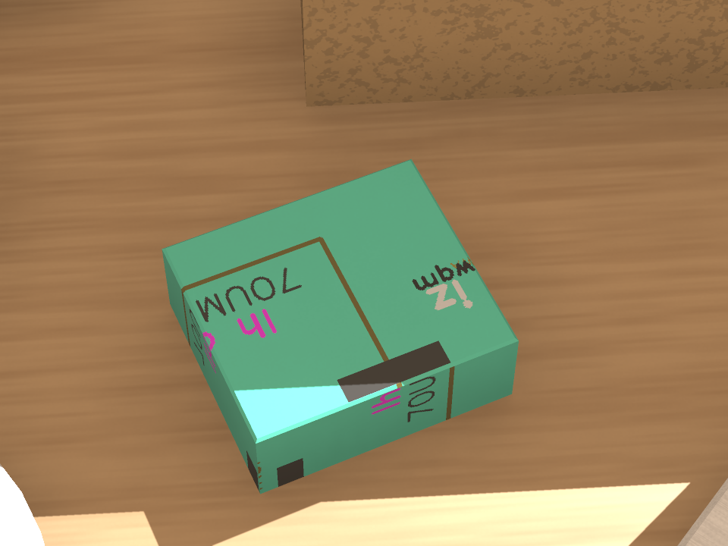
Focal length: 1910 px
- So is the box at (339, 324) further from the camera than 0.3 m, would you say? (yes/no)
- yes
- So is the spot at (491, 406) further from the camera than 0.98 m, would you say? (yes/no)
- no
- So is the spot at (207, 243) further from the camera than 0.3 m, would you say? (yes/no)
- yes
- So is the spot at (365, 396) further from the camera than 0.23 m, would you say? (yes/no)
- yes
- So is the spot at (149, 233) further from the camera than 0.44 m, would you say? (yes/no)
- yes
- So is the spot at (543, 28) further from the camera than 1 m, would you say? (yes/no)
- no
- What's the depth of the spot at (4, 199) in this frame?
- 0.580 m
- distance camera the spot at (186, 318)
- 0.537 m
